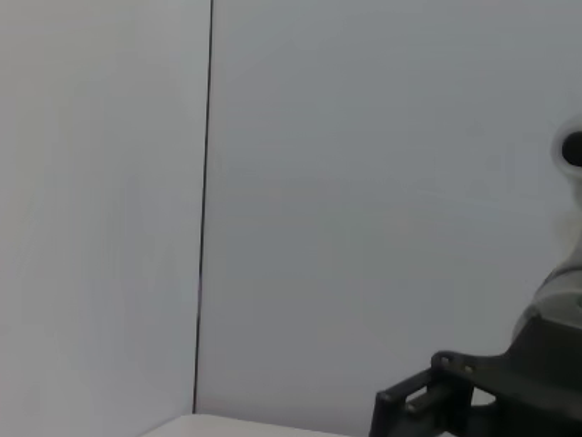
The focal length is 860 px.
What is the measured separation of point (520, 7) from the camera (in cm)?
84.6

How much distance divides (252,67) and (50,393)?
398 millimetres

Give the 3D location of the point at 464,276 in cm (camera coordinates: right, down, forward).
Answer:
(17.5, 5.9, 87.0)

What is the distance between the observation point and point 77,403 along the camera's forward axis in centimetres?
74.6

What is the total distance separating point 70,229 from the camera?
2.330 ft

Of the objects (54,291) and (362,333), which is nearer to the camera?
(54,291)

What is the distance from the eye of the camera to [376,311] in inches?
35.31

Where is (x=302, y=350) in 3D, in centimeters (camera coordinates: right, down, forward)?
(1.2, 14.2, 92.2)

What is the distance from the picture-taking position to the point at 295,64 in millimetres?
905

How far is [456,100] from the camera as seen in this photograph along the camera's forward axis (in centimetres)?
86.4

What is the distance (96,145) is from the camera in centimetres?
73.5

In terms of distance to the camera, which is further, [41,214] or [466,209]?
[466,209]

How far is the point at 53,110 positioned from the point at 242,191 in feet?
0.947

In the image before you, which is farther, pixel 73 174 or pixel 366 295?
pixel 366 295

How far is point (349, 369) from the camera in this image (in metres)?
0.908

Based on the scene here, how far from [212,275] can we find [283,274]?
80mm

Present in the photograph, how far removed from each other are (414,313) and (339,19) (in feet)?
1.018

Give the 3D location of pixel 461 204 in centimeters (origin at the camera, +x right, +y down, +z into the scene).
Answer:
(17.1, -1.4, 86.7)

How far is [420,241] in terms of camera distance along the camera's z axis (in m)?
0.880

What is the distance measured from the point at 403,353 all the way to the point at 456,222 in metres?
0.147

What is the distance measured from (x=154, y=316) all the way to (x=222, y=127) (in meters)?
0.215
